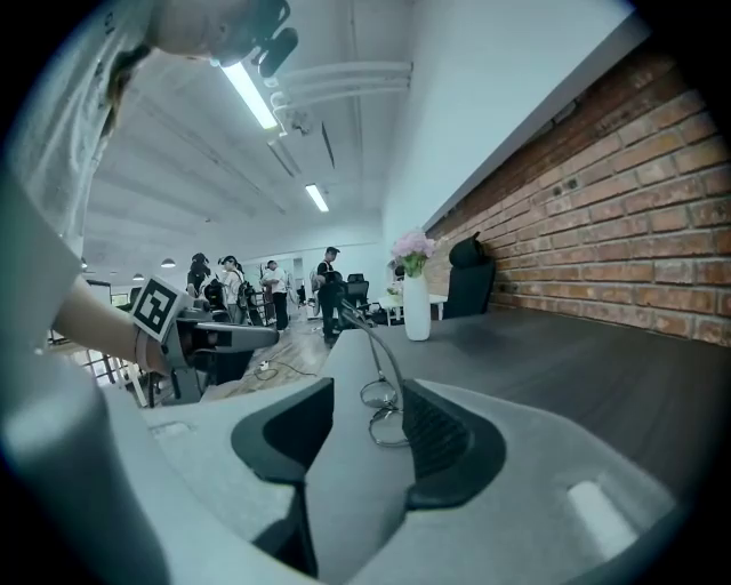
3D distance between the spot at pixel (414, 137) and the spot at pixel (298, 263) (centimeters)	415
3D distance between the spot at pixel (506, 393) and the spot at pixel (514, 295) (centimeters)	74
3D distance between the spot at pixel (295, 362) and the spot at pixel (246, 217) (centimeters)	465
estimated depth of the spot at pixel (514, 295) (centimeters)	69
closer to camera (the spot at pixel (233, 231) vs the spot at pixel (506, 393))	spot at pixel (506, 393)
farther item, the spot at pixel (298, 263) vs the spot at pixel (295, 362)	spot at pixel (298, 263)
